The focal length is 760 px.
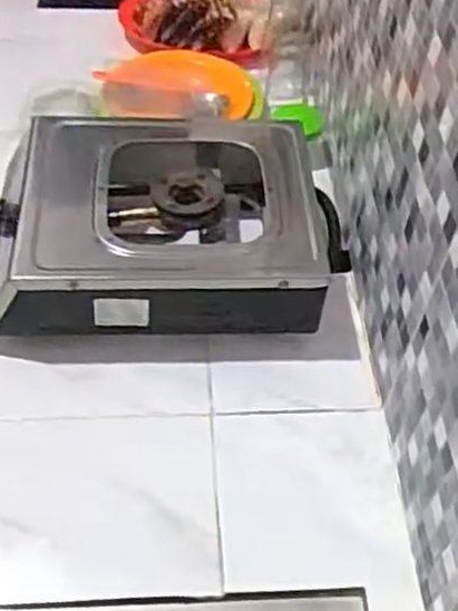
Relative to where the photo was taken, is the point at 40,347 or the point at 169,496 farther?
the point at 40,347

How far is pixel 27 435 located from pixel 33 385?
0.062m

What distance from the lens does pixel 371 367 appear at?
2.797ft

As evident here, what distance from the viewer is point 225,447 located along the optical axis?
0.780m

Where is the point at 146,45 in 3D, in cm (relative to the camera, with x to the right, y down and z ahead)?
(-12.6, -39.6, 118.2)

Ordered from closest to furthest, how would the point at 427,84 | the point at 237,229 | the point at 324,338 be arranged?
the point at 427,84
the point at 324,338
the point at 237,229

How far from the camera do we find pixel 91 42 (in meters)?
1.170

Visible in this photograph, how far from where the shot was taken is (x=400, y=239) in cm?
77.2

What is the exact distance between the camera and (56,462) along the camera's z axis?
751 mm

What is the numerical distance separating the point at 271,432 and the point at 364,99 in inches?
15.99

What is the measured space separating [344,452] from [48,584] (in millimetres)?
323

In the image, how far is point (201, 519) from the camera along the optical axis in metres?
0.723

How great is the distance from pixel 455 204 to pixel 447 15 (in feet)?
0.519

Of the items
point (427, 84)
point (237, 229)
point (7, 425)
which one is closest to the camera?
point (427, 84)

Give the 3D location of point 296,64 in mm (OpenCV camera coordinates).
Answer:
(101, -357, 1147)

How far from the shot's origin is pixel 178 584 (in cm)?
68.0

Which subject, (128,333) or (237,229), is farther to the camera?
(237,229)

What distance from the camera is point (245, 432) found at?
31.36 inches

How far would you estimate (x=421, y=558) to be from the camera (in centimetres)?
68.9

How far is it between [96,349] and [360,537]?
34.2 cm

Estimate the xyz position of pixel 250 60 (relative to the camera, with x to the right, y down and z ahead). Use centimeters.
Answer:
(3.2, -37.2, 118.2)

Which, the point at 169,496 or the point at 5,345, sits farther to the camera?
the point at 5,345

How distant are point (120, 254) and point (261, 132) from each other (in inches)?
10.70
